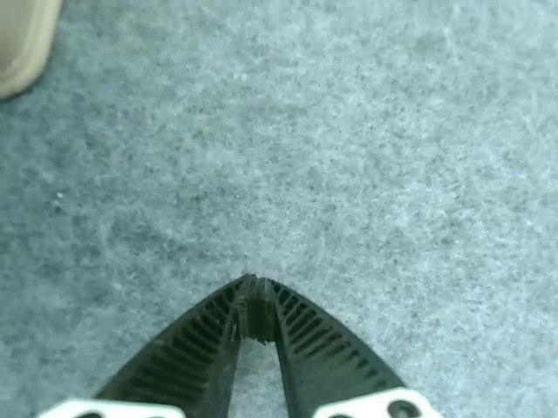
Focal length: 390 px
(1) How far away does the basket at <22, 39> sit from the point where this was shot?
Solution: 0.117 meters
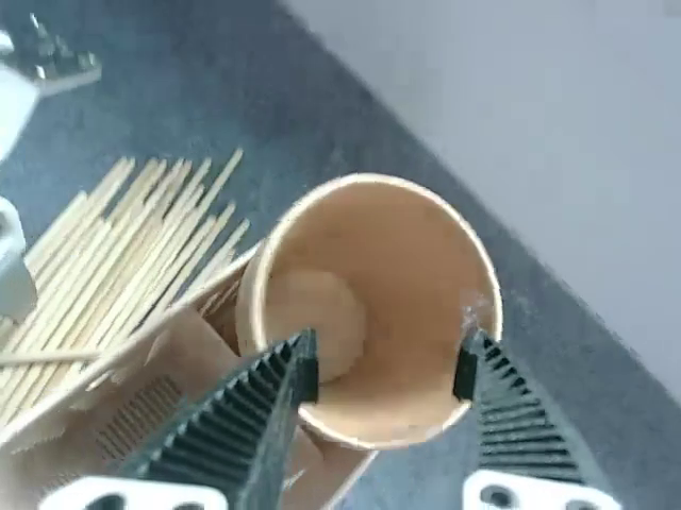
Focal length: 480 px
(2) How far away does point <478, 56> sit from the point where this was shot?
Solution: 0.328 meters
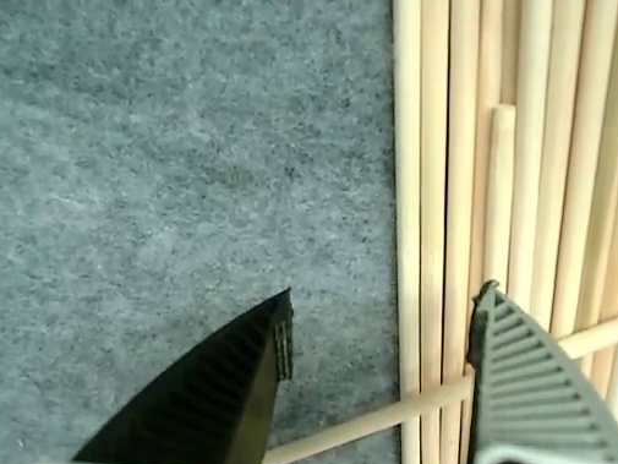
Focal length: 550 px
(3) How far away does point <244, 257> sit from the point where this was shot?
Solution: 0.144 meters
